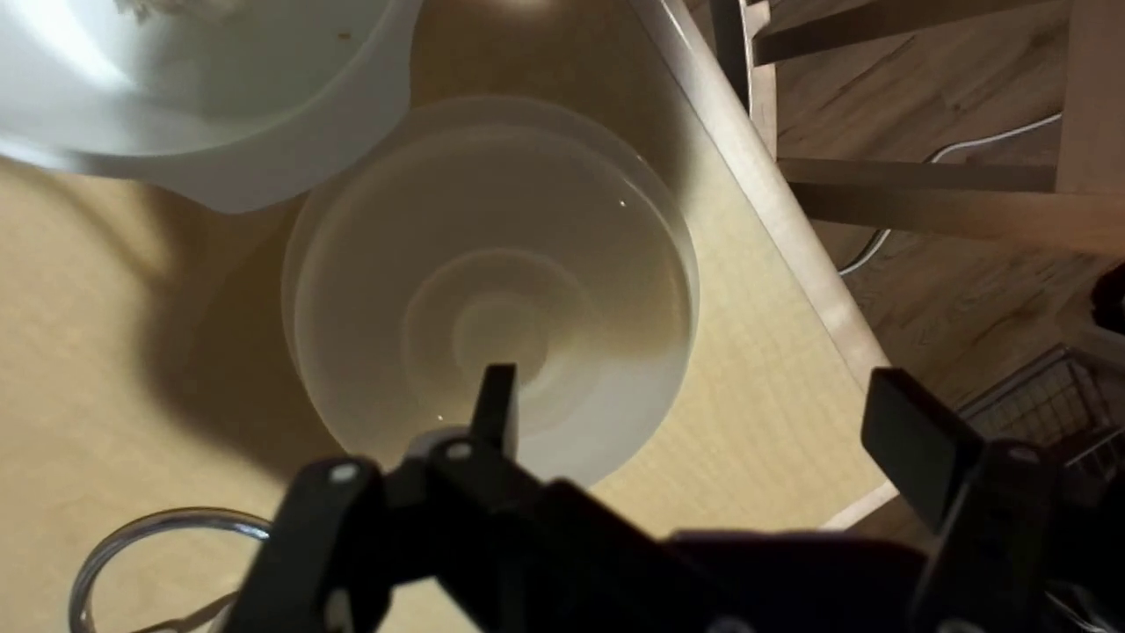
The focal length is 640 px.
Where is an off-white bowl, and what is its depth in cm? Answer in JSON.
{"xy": [489, 249], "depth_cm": 28.6}
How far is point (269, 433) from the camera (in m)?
0.328
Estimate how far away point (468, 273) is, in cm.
28.8
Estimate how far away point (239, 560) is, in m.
0.349
